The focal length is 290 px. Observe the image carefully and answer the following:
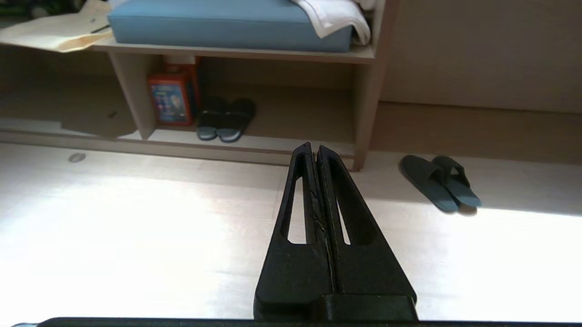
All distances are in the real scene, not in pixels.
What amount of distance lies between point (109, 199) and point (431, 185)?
3.607ft

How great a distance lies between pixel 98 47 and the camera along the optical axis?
0.878m

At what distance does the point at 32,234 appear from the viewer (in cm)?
88.0

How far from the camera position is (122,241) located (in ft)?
2.840

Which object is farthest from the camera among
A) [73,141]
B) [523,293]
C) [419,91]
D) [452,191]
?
[419,91]

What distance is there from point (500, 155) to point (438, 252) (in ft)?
1.932

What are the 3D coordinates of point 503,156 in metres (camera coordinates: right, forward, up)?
(0.837, 1.157, 0.031)

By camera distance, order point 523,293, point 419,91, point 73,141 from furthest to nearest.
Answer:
1. point 419,91
2. point 73,141
3. point 523,293

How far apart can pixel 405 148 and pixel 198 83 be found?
898 millimetres

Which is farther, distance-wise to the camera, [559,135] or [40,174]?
[559,135]

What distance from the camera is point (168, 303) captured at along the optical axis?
2.405 ft

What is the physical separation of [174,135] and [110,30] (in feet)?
1.297

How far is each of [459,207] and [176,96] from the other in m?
1.068

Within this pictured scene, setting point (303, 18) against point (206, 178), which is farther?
point (206, 178)

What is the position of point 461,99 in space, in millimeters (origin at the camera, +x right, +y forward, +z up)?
(812, 1399, 310)

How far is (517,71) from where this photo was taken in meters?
1.286

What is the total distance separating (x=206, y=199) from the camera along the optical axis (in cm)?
99.1

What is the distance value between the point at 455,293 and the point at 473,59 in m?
1.021

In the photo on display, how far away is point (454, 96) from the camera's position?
1.398 metres

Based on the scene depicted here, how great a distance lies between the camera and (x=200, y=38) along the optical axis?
0.859 metres

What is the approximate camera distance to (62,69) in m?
1.511

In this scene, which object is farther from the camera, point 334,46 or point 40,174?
point 40,174

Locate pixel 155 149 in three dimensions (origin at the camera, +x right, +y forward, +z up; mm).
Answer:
(-529, 1135, 57)
